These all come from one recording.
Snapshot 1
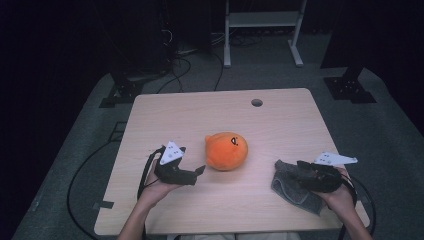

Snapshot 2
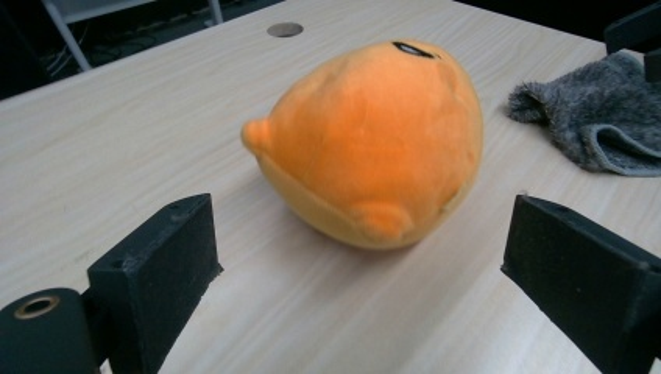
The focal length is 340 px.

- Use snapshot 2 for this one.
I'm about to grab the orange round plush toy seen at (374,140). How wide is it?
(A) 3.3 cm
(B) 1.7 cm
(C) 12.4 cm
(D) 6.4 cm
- (C) 12.4 cm
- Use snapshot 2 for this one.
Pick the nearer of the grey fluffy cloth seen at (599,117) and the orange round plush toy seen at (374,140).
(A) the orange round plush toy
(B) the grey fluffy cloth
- (A) the orange round plush toy
